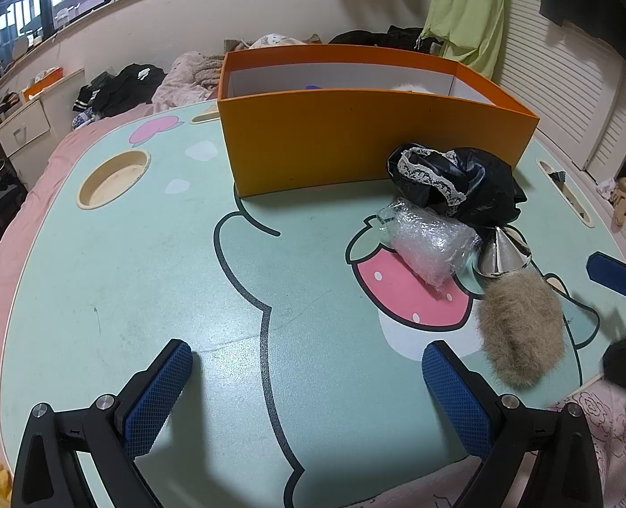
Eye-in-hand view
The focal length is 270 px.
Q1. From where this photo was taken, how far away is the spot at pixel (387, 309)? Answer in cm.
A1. ~12.8 cm.

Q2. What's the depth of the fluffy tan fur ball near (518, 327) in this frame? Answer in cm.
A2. ~9.4 cm.

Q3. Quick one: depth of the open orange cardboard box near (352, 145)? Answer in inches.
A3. ~6.0 in.

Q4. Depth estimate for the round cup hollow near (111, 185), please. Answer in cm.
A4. ~19.1 cm.

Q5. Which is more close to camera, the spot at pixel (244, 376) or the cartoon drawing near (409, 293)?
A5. The spot at pixel (244, 376).

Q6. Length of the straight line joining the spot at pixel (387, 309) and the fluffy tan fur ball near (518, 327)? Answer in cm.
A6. ~6.5 cm.

